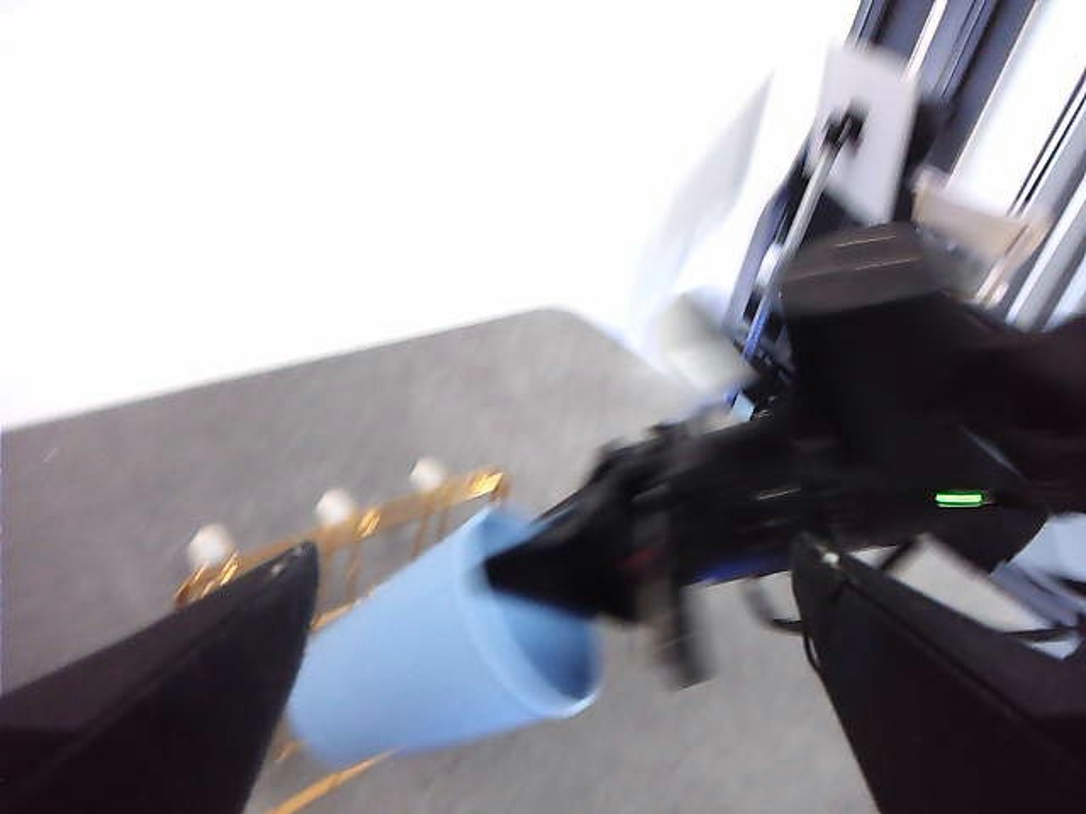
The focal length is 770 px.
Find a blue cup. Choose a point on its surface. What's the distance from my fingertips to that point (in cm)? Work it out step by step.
Where the fingertips would meet: pixel (554, 563), depth ≈ 13.3 cm
Blue cup: pixel (443, 660), depth ≈ 29.2 cm
Forward = object depth − fingertip depth = 29.2 − 13.3 = 15.9 cm
Right of the fingertips ≈ -4.2 cm
Down from the fingertips ≈ 6.9 cm
Distance = √(forward² + right² + down²) = √(15.9² + (-4.2)² + 6.9²) = 17.8 cm
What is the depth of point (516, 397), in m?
1.013
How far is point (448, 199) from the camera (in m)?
0.980
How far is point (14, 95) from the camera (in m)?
0.609
